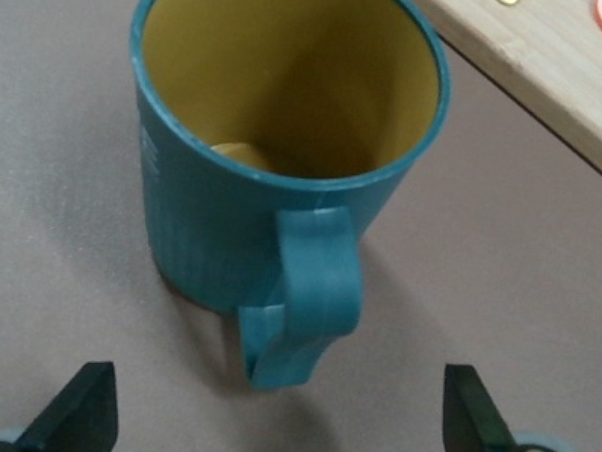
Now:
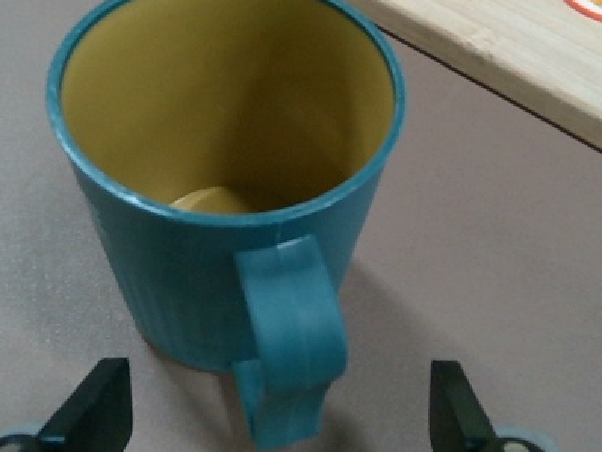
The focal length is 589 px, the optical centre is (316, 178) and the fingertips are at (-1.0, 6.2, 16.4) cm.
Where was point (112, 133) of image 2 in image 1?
[169, 77]
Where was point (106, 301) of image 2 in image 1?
[127, 230]
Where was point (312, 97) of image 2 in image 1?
[356, 80]
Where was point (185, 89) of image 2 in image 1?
[240, 49]
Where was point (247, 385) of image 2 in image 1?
[250, 329]
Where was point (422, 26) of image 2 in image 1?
[461, 25]
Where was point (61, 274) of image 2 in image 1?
[89, 198]
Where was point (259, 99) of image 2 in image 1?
[305, 70]
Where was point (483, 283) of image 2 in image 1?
[475, 277]
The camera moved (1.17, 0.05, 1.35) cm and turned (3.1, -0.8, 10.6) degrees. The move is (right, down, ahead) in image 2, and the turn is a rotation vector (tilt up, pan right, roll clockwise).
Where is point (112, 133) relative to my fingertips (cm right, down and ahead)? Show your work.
Match in image 1: (169, 77)
Lens distortion: small
With the camera's turn undone = (169, 77) rotated by (-3.1, 0.8, -10.6) degrees = (166, 137)
Shift in x = 166 - 112 = 54 px
Pixels from centre = 166 - 316 = -150 px
Depth = (focal length * move right - pixels from centre * move ahead) / shift = (589 * 1.17 - (-150) * 1.35) / 54 = (689.13 - (-202.5)) / 54 = 891.63 / 54 = 16.5 cm
Right of the camera = (x - centre x) * depth / focal length = (112 - 316) * 16.5 / 589 = -5.7 cm
Down from the camera = (y - centre y) * depth / focal length = (133 - 178) * 16.5 / 589 = -1.3 cm
From the fingertips = (right, down, depth) - fingertips = (-5.7, -1.3, 16.5) - (-1.0, 6.2, 16.4) = (-4.7, -7.5, 0.1) cm
If I closed now, would that point be between the fingertips? no
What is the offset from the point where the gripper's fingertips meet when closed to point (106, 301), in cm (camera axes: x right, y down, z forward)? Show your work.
Match in image 1: (127, 230)
Lens distortion: small
With the camera's turn undone = (127, 230) rotated by (-3.1, 0.8, -10.6) degrees = (150, 295)
Shift in x = 150 - 106 = 44 px
Pixels from centre = 150 - 316 = -166 px
Depth = (focal length * move right - pixels from centre * move ahead) / shift = (589 * 1.17 - (-166) * 1.35) / 44 = (689.13 - (-224.1)) / 44 = 913.23 / 44 = 20.8 cm
Right of the camera = (x - centre x) * depth / focal length = (106 - 316) * 20.8 / 589 = -7.4 cm
Down from the camera = (y - centre y) * depth / focal length = (301 - 178) * 20.8 / 589 = 4.3 cm
From the fingertips = (right, down, depth) - fingertips = (-7.4, 4.3, 20.8) - (-1.0, 6.2, 16.4) = (-6.4, -1.9, 4.4) cm
If I closed now, would that point be between the fingertips? no
